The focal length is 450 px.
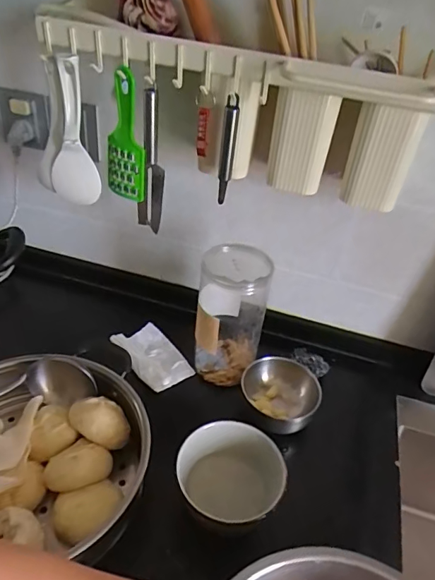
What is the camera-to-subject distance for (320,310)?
2.487 feet

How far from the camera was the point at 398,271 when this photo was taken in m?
0.68

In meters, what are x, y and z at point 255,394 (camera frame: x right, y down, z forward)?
(0.054, 0.147, 0.642)

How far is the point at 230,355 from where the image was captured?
2.402ft

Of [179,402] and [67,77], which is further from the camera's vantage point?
[179,402]

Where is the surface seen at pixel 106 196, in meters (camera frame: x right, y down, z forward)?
(-0.184, -0.154, 0.750)

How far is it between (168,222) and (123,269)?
150mm

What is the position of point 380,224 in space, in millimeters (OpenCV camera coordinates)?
(232, -93, 647)

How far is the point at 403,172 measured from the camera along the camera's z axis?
1.796ft

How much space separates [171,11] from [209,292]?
367mm

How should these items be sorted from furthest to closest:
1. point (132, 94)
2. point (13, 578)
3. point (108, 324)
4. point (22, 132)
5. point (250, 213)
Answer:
1. point (108, 324)
2. point (22, 132)
3. point (250, 213)
4. point (132, 94)
5. point (13, 578)

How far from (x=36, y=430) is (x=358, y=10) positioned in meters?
0.62

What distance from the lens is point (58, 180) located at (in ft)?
2.15

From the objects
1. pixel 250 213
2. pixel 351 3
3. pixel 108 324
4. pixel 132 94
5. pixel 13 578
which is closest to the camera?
pixel 13 578

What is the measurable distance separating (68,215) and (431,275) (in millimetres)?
610

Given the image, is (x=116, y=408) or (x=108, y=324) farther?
(x=108, y=324)

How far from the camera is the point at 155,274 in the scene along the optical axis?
2.784 ft

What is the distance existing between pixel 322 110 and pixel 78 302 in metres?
0.60

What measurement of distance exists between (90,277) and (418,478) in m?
0.67

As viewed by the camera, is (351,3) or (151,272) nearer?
(351,3)

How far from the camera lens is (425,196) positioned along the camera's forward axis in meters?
0.61

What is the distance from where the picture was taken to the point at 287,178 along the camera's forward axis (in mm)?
594

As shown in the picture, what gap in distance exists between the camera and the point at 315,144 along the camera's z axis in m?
0.56
